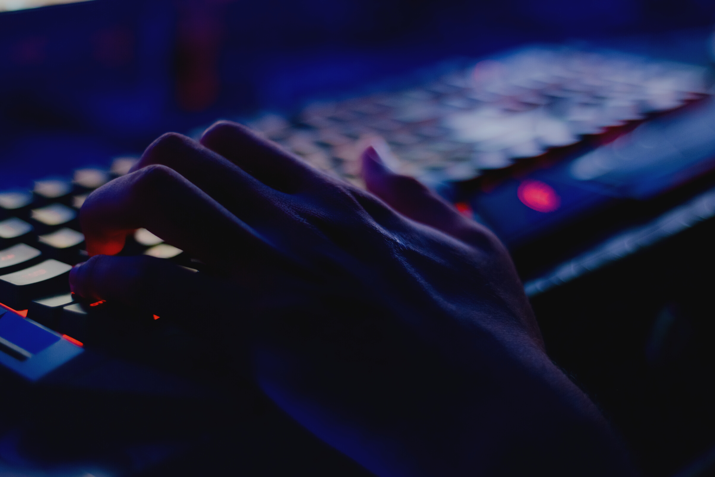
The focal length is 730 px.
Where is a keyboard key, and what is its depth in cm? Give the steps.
Pixel: (62, 245)
Opposite edges: (38, 241), (81, 247)
Span in the image = sqrt((81 - 38)**2 + (247 - 241)**2) = 43 px
Actual span ~ 1.3 cm
Depth = focal length * actual span / span in the image = 730 * 1.3 / 43 = 22.1 cm
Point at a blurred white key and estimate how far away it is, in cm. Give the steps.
Pixel: (62, 238)
Opposite edges: (38, 239), (83, 237)
Span in the image = sqrt((83 - 38)**2 + (239 - 237)**2) = 45 px
Actual span ~ 1.3 cm
Depth = focal length * actual span / span in the image = 730 * 1.3 / 45 = 21.1 cm
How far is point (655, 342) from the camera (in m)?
0.263
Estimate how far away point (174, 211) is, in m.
0.191
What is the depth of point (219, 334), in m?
0.187
